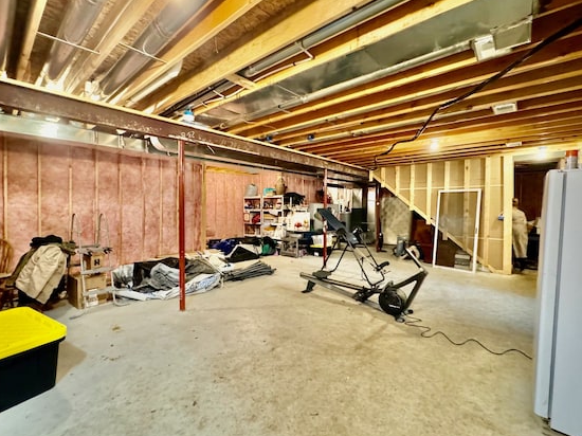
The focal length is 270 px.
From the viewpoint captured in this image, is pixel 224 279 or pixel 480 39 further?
pixel 224 279

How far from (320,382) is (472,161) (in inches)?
240

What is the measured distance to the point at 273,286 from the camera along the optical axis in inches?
174

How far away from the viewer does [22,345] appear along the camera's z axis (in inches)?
63.9

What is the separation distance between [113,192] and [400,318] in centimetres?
486

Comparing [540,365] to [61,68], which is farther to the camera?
[61,68]

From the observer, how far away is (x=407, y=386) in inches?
79.0

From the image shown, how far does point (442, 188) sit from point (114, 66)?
21.9 feet

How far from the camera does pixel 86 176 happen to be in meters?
4.18

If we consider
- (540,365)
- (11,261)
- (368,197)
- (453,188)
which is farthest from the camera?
(368,197)

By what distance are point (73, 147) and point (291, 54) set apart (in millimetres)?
4004

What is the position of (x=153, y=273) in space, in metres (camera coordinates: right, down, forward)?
(-2.13, 0.86, 4.02)

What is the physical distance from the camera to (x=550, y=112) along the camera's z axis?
3196mm

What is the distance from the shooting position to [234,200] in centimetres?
755

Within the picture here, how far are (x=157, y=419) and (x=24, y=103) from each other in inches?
106

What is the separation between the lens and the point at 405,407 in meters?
1.80

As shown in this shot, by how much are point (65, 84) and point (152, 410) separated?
3.04m

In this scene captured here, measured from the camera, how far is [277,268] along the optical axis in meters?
5.74

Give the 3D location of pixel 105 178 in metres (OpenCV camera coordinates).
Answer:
(-3.20, -0.68, 4.40)

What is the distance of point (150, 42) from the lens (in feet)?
5.71

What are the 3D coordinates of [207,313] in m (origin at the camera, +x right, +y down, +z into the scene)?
(-1.03, 1.17, 3.22)

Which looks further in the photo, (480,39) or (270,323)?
(270,323)

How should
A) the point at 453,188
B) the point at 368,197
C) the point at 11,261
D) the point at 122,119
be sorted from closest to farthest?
the point at 122,119, the point at 11,261, the point at 453,188, the point at 368,197
